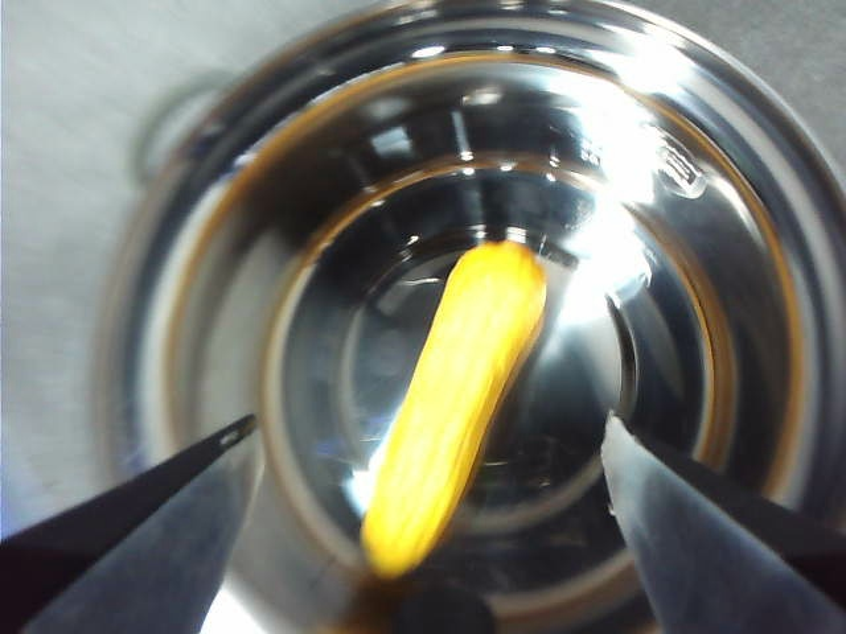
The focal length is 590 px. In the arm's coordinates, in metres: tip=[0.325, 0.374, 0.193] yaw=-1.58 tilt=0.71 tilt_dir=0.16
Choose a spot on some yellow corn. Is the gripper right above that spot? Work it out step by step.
Yellow corn: at (456, 396)
Going straight down, the gripper lands at: (465, 462)
Gap right in the image ≈ -0.002 m
Gap up in the image ≈ 0.022 m
Image right, in the arm's axes = (cos(yaw), sin(yaw)) = (cos(-1.58), sin(-1.58)) = (-0.009, -1.000)
Image up, in the arm's axes = (-sin(yaw), cos(yaw)) = (1.000, -0.009)
Move = gap right × image right + gap up × image up = -0.002 × (-0.009, -1.000) + 0.022 × (1.000, -0.009) = (0.022, 0.002) m
Target = tip + move = (0.325, 0.374) + (0.022, 0.002) = (0.347, 0.376) m
Distance to move = √(0.022² + 0.002²) = 0.022 m
Lined up (within 0.02 m)? 0.022 ≥ 0.02, so no
